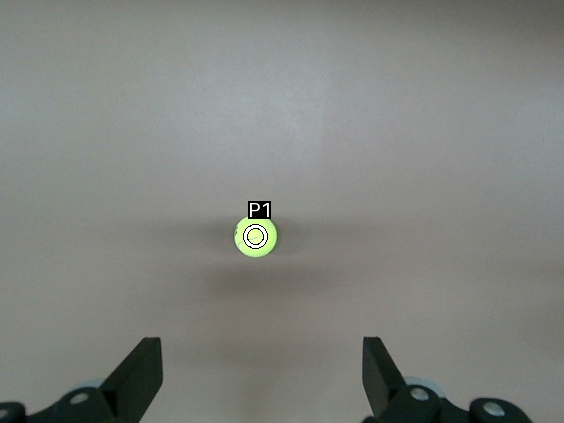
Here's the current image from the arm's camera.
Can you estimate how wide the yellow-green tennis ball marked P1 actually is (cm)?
About 6.4 centimetres
